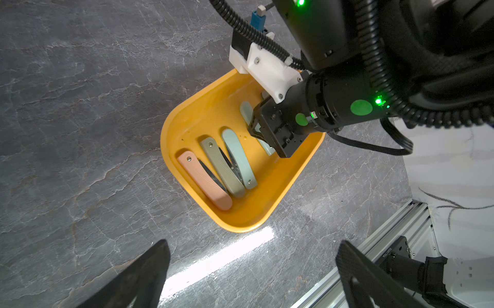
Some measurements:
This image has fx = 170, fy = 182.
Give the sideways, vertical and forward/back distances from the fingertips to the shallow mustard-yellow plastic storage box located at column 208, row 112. 6.4 centimetres to the left, 1.8 centimetres up, 20.2 centimetres forward
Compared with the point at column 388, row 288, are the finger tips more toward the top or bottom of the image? top
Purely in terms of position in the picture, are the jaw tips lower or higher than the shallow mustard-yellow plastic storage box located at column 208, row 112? lower
